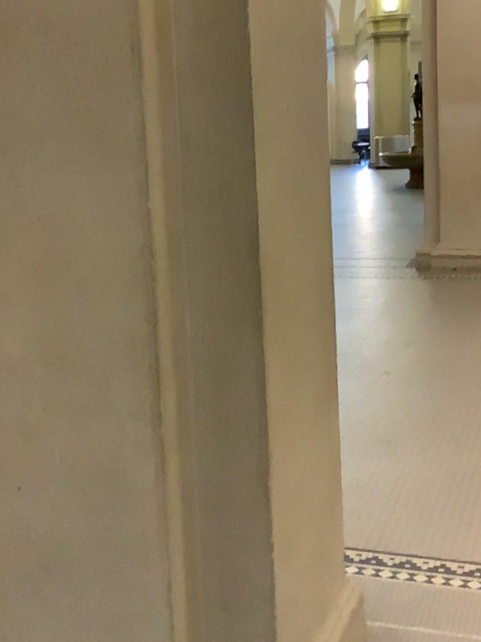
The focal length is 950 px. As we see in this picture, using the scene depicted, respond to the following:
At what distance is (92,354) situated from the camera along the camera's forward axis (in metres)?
2.05

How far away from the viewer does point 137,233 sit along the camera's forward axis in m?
2.00

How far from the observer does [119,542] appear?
214cm

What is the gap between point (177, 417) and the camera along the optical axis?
2140 millimetres

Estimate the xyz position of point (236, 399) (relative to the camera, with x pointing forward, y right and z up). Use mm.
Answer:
(2152, -10, -174)

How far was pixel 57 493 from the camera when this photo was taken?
216 centimetres

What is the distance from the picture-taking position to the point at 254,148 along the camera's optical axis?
205 centimetres

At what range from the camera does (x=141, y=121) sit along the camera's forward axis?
198cm

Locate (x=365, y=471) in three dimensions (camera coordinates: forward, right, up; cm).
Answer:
(435, 56, -67)

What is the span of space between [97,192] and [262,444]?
0.70 metres

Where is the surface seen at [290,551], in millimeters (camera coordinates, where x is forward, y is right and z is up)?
(2425, 122, -570)

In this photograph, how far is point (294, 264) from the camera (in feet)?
7.79

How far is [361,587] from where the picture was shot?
3.31 metres
